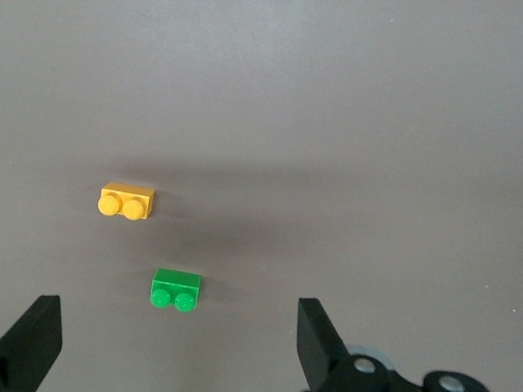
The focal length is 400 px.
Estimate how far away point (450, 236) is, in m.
0.539
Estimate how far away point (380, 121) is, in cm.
51.7
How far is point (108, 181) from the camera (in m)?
0.548
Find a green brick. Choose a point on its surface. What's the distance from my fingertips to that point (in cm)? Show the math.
Where the fingertips would meet: pixel (181, 306), depth ≈ 16.4 cm
Green brick: pixel (175, 290), depth ≈ 52.7 cm
Forward = object depth - fingertip depth = 52.7 - 16.4 = 36.3 cm
Right of the fingertips ≈ -3.1 cm
Down from the fingertips ≈ 11.6 cm
Straight-line distance = √(forward² + right² + down²) = √(36.3² + (-3.1)² + 11.6²) = 38.2 cm
